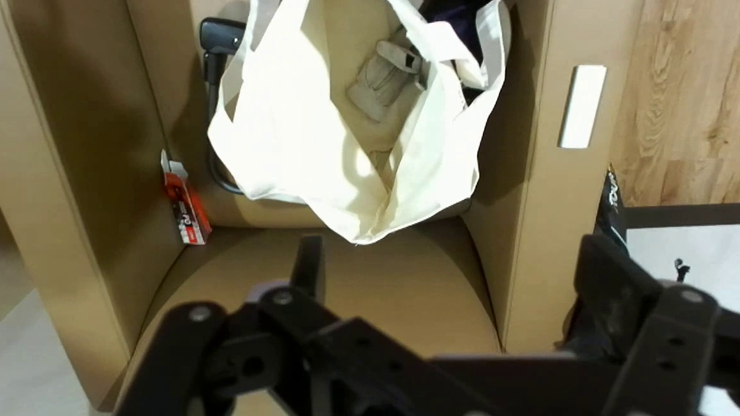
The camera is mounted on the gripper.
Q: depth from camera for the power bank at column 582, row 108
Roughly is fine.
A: Relative to the camera, the power bank at column 582, row 108 sits at a depth of 21 inches.
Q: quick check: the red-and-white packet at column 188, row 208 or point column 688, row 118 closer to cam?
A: Looking at the red-and-white packet at column 188, row 208 and point column 688, row 118, what sits nearer the lens is the red-and-white packet at column 188, row 208.
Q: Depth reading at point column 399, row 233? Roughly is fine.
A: The depth at point column 399, row 233 is 34 inches.
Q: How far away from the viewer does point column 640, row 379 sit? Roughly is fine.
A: From the lens, point column 640, row 379 is about 3 inches away.
